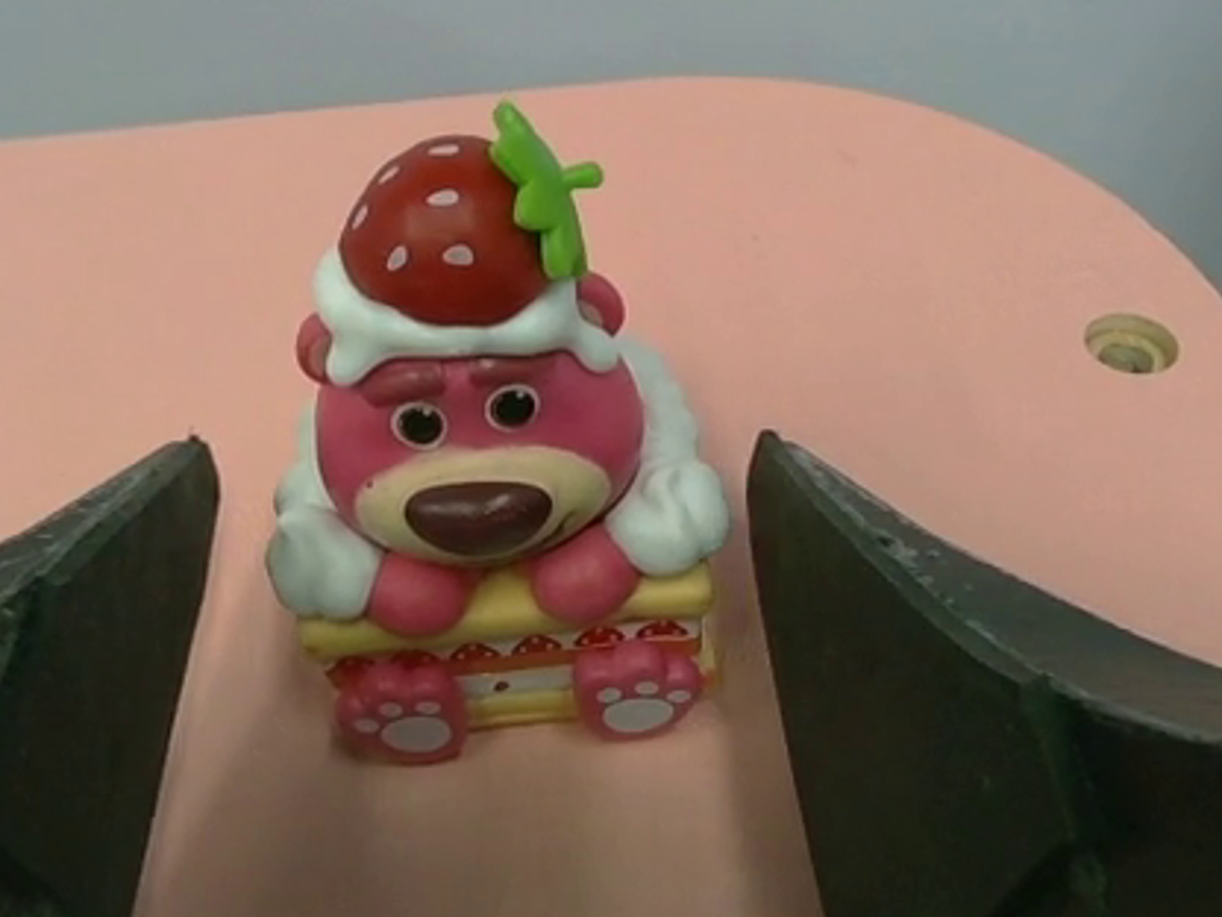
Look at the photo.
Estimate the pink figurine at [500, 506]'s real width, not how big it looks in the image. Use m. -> roughly 0.049 m
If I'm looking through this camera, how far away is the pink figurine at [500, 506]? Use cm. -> roughly 11.5 cm
